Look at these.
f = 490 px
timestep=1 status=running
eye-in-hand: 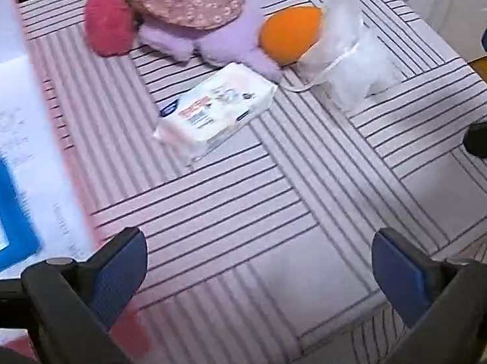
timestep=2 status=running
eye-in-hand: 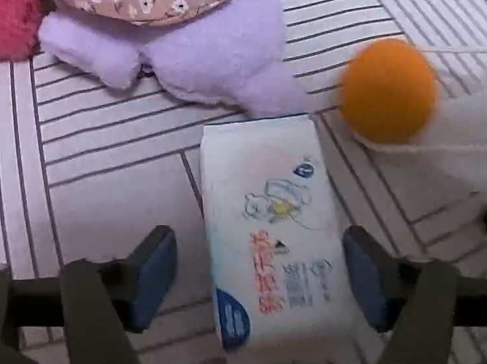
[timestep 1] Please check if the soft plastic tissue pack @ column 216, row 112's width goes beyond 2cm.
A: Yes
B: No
A

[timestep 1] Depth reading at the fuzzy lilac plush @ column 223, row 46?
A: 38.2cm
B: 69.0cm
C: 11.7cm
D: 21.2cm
A

